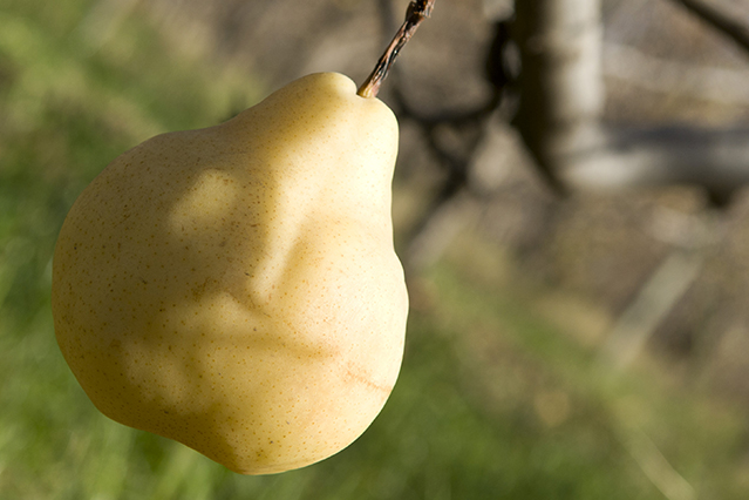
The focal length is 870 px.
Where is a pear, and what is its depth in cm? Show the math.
Position in the image: (243, 281)
Opposite edges: (151, 428), (352, 83)
Span in the image = √((352 − 151)² + (428 − 83)²) = 399 px
Physical span ≈ 8.6 cm
Depth = focal length × physical span / span in the image = 870 × 8.6 / 399 = 18.8 cm
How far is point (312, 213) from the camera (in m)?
0.196
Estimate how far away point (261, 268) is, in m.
0.180
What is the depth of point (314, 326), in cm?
18.5
